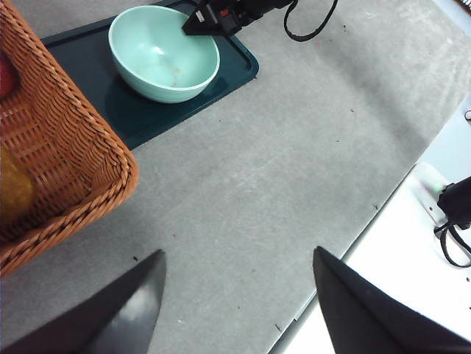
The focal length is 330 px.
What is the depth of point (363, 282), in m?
0.093
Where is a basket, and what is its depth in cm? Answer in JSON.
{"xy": [81, 166], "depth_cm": 32.2}
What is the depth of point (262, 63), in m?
0.503
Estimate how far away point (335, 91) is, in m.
0.537
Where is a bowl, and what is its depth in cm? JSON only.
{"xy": [169, 66], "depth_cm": 43.0}
